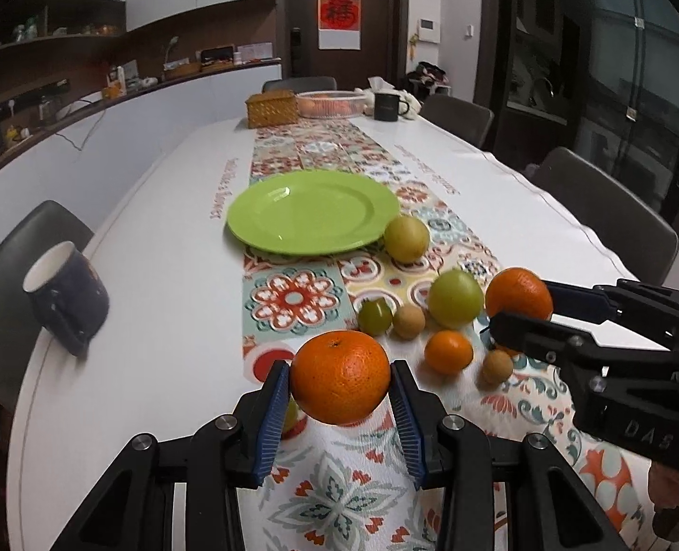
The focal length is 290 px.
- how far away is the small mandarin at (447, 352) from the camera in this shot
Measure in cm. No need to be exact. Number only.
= 19
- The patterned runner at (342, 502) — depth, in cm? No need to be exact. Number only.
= 14
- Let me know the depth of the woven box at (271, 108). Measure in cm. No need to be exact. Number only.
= 79
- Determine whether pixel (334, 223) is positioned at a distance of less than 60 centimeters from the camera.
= yes
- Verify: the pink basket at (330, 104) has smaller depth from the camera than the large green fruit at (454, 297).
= no
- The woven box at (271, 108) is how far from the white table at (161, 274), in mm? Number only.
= 716
